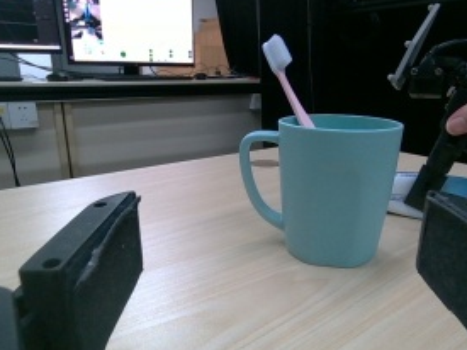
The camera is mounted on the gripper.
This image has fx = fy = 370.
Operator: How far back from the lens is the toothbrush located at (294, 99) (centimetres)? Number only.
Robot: 29.4
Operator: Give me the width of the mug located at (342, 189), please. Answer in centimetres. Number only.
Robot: 10.8
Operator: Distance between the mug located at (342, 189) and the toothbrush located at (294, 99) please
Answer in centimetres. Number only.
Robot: 9.2
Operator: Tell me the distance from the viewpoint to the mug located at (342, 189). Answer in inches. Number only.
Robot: 9.5
